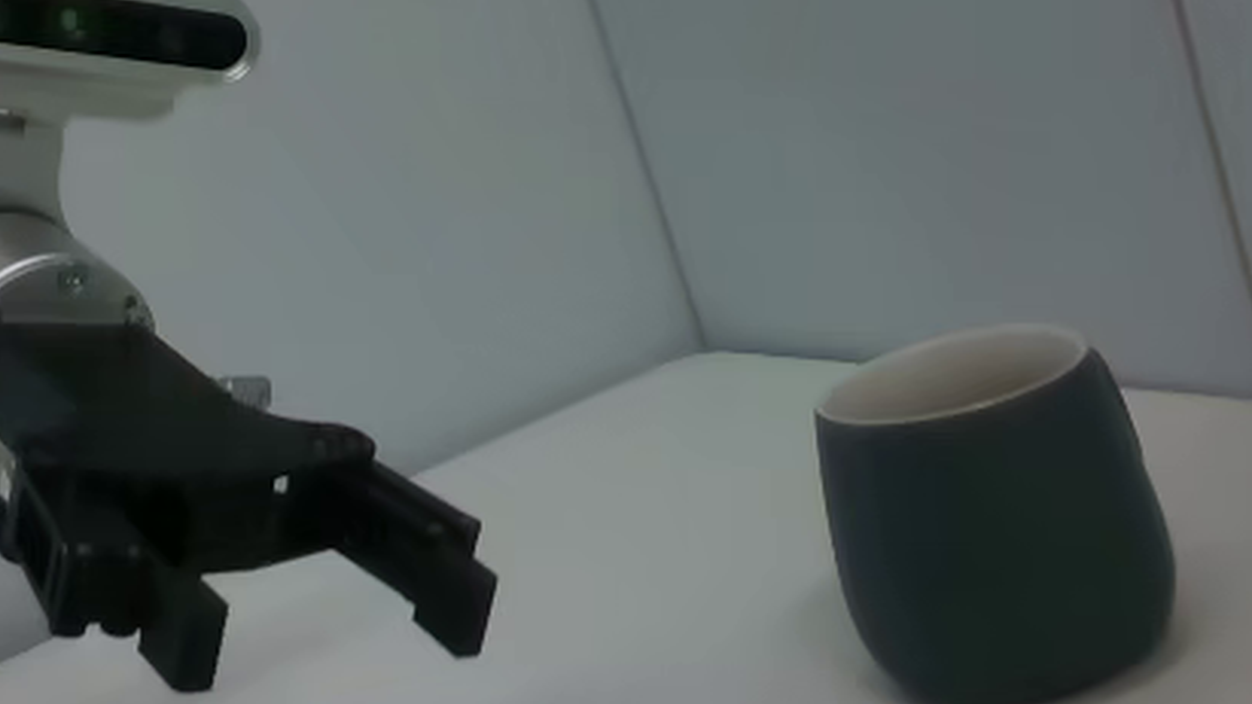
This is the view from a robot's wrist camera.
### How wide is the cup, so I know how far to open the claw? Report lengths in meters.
0.090 m.

